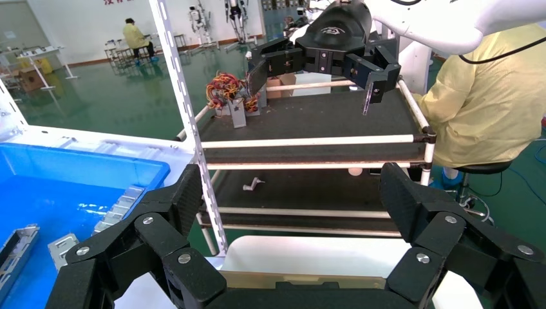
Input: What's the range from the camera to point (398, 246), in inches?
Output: Point (398, 246) sits about 28.7 inches away.
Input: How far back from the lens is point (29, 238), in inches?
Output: I'd estimate 16.6 inches.
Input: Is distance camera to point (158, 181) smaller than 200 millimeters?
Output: no
